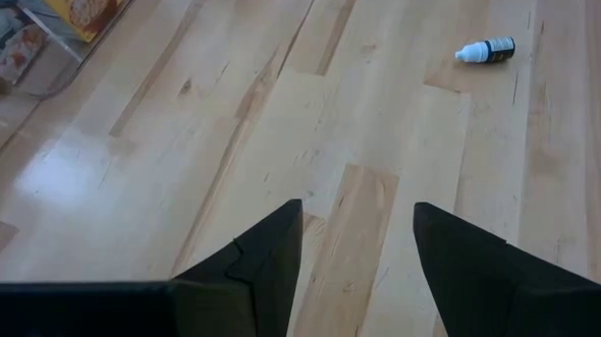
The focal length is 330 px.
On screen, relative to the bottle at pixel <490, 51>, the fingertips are lower.
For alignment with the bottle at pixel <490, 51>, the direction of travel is right.
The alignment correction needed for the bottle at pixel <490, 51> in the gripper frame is 12.9 centimetres to the right and 4.5 centimetres up.
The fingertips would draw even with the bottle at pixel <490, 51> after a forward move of 20.3 centimetres.
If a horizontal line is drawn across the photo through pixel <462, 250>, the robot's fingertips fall above it.
